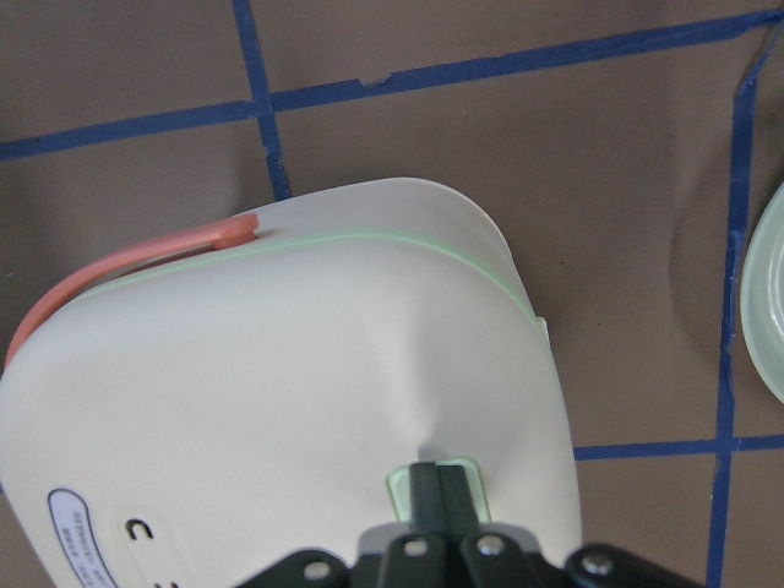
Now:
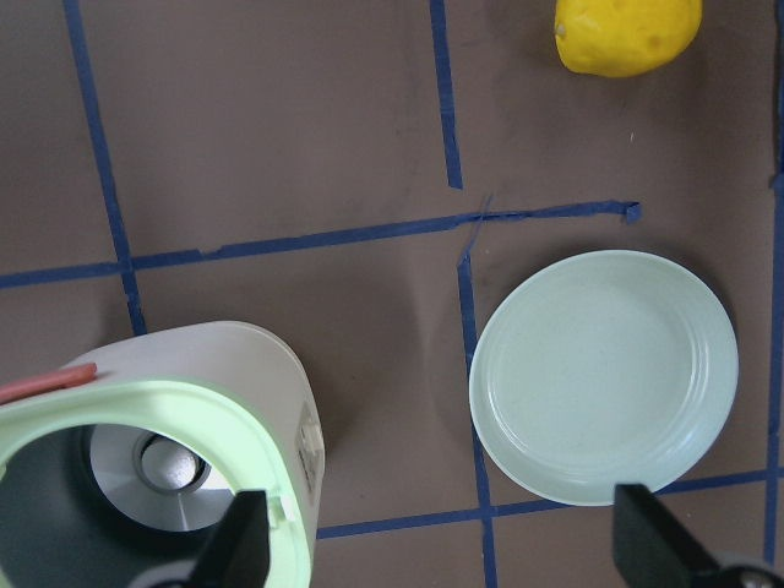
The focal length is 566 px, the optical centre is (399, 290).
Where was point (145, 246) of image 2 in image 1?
[288, 78]
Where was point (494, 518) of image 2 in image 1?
[734, 453]
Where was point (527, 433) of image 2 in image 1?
out of view
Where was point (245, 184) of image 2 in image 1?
out of view
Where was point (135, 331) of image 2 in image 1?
[276, 195]
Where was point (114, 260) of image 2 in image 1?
[248, 98]
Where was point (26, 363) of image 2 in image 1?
[147, 237]
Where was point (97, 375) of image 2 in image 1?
[257, 234]
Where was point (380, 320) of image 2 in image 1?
[608, 180]
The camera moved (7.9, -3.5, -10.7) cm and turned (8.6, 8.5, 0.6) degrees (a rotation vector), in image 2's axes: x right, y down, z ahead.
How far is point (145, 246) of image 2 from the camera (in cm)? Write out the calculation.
Same point in image 1: (288, 78)
Lens distortion: small
With the camera's turn undone = (288, 78) rotated by (-8.6, -8.5, -0.6) degrees = (203, 166)
Disparity in y = 166 - 246 = -80 px
Pixels from centre = 166 - 290 = -124 px
Depth = (focal length * move down - pixels from centre * move ahead) / disparity = (566 * (-3.5) - (-124) * (-10.7)) / (-80) = (-1981 - 1326.8) / (-80) = -3307.8 / (-80) = 41.3 cm
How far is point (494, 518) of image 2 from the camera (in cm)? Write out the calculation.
Same point in image 1: (734, 453)
Lens distortion: small
With the camera's turn undone = (734, 453) rotated by (-8.6, -8.5, -0.6) degrees = (645, 531)
Disparity in x = 645 - 494 = 151 px
Pixels from centre = 645 - 399 = 246 px
Depth = (focal length * move right - pixels from centre * move ahead) / disparity = (566 * 7.9 - 246 * (-10.7)) / 151 = (4471.4 - (-2632.2)) / 151 = 7103.6 / 151 = 47.0 cm
